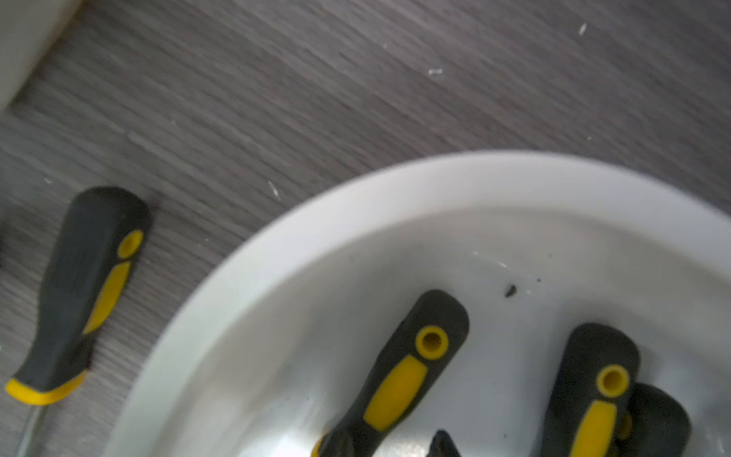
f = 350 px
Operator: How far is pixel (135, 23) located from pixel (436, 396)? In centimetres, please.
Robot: 13.3cm
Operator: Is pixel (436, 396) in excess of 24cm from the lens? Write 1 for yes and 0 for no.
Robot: 0
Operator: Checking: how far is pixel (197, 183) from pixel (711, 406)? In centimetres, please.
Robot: 16.6cm
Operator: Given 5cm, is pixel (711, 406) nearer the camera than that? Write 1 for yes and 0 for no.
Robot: 0
